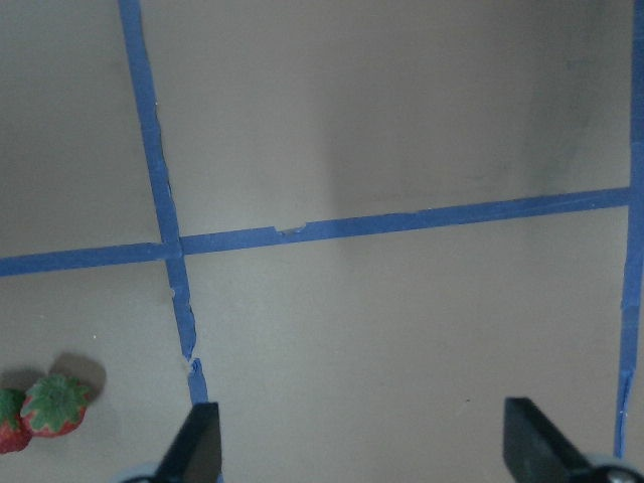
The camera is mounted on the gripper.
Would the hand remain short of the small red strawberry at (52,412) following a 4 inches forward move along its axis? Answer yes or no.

no

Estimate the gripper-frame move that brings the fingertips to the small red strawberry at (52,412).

149 millimeters left, 35 millimeters down and 69 millimeters forward

